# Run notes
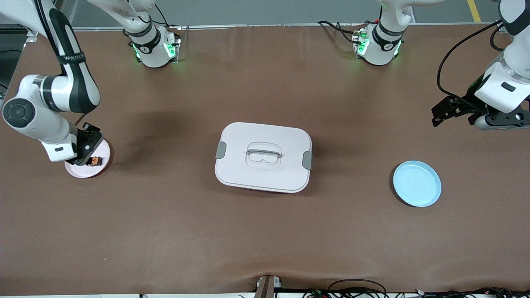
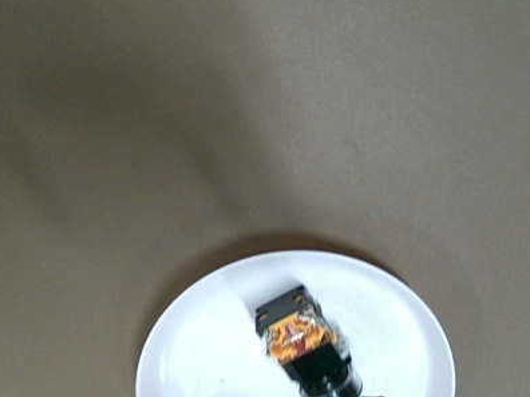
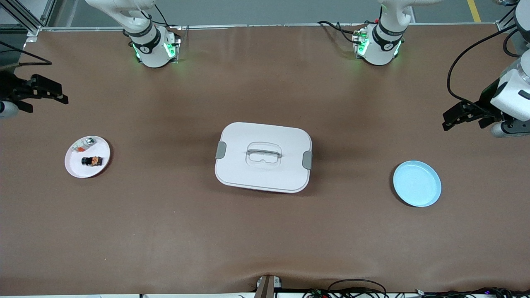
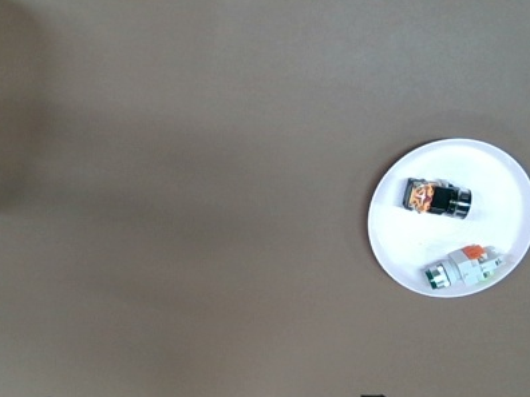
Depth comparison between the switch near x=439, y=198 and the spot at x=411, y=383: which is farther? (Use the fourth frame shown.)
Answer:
The spot at x=411, y=383.
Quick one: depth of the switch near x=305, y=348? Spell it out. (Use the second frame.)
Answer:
Two hundred seventy-four millimetres.
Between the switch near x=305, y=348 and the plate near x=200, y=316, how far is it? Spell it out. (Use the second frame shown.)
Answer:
Sixty-three millimetres.
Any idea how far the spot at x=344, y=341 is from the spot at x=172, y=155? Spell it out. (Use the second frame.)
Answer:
One hundred forty-five millimetres.
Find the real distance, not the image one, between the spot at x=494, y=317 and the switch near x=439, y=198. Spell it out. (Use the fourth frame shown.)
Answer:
One hundred eighty millimetres.
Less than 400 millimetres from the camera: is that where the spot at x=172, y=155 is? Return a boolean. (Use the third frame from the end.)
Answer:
True
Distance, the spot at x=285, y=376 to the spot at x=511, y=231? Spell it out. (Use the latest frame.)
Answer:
Three hundred twenty-five millimetres.
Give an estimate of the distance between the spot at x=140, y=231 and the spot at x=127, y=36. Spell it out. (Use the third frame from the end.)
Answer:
One hundred four millimetres.
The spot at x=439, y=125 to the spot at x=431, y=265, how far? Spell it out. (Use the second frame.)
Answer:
Eighty millimetres.
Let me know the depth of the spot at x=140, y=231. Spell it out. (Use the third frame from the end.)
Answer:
Two hundred eighty-seven millimetres.
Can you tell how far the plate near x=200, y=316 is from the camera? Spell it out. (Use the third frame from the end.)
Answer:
Two hundred ninety-three millimetres.
